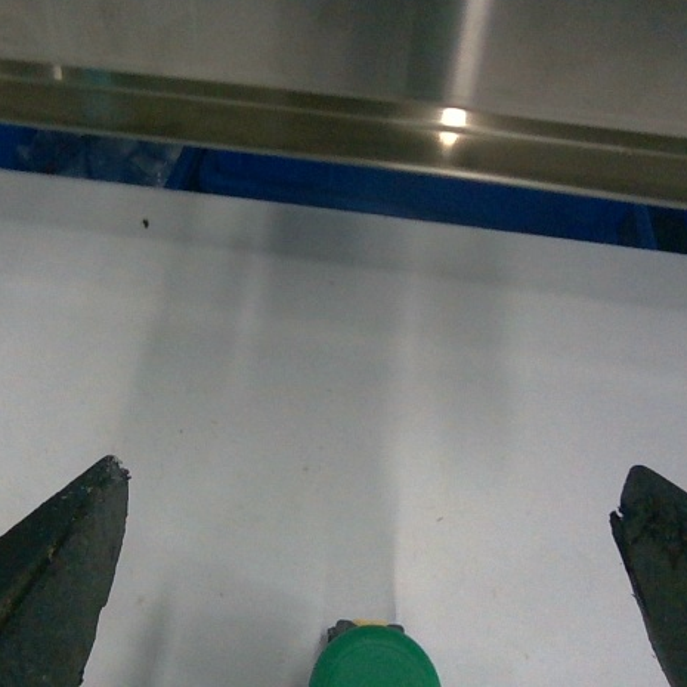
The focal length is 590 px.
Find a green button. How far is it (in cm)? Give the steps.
Pixel: (377, 658)
Opposite edges: (319, 655), (427, 655)
Size in the image = 427 − 319 = 108 px
Actual size ≈ 3.0 cm
Depth = focal length × actual size / size in the image = 590 × 3.0 / 108 = 16.4 cm
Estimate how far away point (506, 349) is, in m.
0.304
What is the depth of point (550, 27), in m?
0.196
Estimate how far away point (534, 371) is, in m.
0.298
